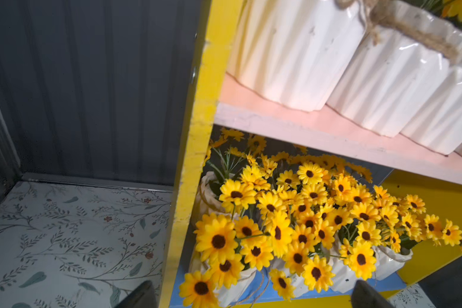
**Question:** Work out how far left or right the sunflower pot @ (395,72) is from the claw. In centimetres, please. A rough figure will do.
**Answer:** I'd say 11 centimetres to the right.

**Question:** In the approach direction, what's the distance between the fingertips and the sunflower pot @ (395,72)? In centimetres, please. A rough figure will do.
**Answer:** 11 centimetres forward.

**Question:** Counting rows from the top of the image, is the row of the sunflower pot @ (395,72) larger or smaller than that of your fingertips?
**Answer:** The row number is smaller for the sunflower pot @ (395,72).

